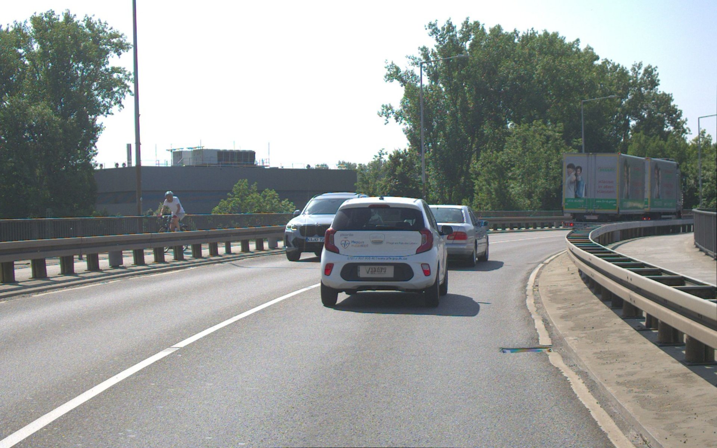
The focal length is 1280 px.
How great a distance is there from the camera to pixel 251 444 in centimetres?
752

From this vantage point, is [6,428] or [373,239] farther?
[373,239]

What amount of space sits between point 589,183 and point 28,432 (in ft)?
163

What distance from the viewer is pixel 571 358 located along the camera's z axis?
11.5 m

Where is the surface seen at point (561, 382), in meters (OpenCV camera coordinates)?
(1.60, 1.27, 10.00)

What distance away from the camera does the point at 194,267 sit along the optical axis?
86.6ft

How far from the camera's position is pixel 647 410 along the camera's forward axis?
8.40 m

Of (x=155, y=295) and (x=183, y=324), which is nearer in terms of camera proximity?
(x=183, y=324)

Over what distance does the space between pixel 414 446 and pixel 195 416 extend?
1598 millimetres

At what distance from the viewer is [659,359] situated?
10.6 meters

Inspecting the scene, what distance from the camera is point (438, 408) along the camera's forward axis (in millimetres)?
8807

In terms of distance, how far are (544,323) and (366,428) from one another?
267 inches

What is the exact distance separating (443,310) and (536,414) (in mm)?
7838

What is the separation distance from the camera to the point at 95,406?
872 cm

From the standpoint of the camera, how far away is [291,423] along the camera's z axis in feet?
26.7

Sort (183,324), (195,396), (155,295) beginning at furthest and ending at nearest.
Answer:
1. (155,295)
2. (183,324)
3. (195,396)

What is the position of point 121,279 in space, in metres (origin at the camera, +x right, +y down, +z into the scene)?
(-4.03, 1.02, 21.98)

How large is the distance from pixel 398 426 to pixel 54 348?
4955 mm

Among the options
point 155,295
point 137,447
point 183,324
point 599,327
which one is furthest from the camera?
point 155,295

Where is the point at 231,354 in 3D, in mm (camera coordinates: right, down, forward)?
(-1128, 1218, 11593)

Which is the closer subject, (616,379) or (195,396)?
(195,396)

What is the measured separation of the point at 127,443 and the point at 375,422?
1.61 m

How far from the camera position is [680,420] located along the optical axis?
7.91 m
